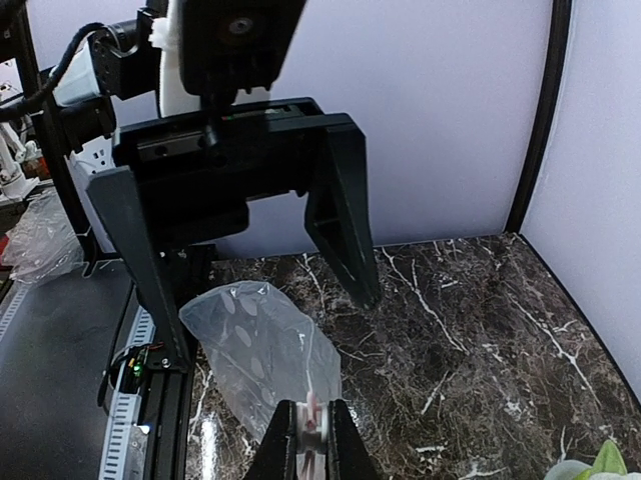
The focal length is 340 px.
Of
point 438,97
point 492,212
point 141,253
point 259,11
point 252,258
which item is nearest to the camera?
point 259,11

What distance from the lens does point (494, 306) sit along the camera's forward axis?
0.554 metres

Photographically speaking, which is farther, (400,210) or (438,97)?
(400,210)

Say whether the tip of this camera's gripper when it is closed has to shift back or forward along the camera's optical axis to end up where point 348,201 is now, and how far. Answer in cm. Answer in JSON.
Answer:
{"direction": "forward", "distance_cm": 4.4}

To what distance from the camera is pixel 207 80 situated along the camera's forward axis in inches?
4.08

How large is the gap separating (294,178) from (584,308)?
68.3cm

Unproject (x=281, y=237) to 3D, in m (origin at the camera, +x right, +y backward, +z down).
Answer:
(-0.061, -0.718, -0.007)

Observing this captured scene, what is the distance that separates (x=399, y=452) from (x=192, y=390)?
30.0cm

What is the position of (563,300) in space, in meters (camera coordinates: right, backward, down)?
(0.498, -0.545, 0.118)

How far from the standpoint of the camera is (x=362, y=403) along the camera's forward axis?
433 mm

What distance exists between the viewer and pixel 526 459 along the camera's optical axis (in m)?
0.331

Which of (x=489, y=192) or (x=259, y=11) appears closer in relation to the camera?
(x=259, y=11)

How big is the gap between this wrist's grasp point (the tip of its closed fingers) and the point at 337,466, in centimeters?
3.3

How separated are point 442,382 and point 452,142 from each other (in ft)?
1.471

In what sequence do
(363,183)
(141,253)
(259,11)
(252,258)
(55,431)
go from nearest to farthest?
(259,11) < (141,253) < (363,183) < (55,431) < (252,258)

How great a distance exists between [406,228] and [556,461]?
21.58 inches

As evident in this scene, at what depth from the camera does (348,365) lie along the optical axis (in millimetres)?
485

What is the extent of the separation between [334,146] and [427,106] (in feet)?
1.717

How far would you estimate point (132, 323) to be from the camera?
1.789 ft

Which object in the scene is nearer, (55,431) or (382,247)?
(55,431)

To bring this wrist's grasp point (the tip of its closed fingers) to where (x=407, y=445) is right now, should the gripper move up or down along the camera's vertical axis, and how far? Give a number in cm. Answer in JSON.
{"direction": "down", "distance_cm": 21.3}

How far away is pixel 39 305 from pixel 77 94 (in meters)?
0.521

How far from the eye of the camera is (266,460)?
0.204 ft

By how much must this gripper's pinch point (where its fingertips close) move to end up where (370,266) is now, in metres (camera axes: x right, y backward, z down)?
(0.023, -0.040, -0.042)

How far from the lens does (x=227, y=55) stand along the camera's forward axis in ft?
0.312

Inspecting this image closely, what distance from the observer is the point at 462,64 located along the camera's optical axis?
20.87 inches

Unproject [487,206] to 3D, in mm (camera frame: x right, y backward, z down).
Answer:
(412, -729, -80)
